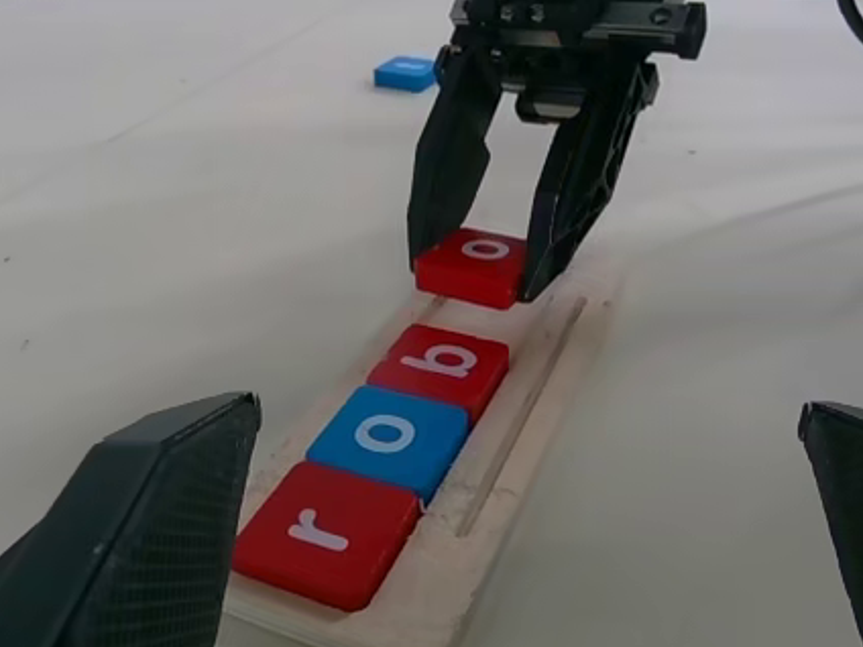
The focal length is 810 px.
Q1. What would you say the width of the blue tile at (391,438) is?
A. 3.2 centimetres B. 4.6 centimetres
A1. A

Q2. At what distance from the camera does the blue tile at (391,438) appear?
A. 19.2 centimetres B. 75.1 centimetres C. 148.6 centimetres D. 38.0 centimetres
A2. A

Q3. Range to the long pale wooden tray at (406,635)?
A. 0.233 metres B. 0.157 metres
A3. B

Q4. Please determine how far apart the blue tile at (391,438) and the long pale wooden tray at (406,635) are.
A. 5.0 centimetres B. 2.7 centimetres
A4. A

